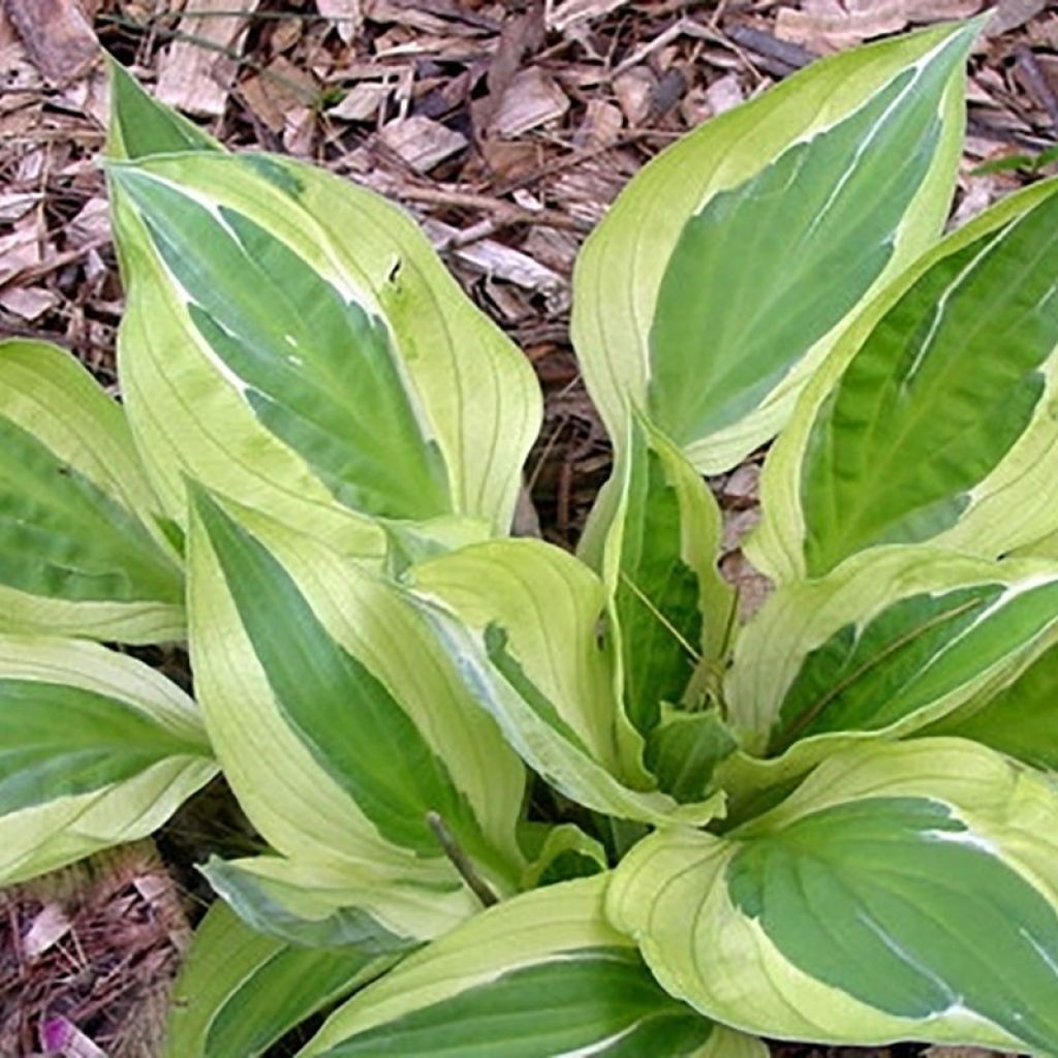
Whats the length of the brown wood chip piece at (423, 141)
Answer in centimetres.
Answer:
3.1
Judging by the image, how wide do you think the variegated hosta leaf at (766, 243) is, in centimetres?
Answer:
7.3
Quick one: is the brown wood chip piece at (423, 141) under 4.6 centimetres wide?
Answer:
yes
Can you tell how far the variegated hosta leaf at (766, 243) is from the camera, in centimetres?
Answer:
86.7
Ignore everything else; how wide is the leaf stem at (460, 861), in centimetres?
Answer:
0.5
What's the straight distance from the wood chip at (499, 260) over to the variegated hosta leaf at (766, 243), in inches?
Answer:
6.7
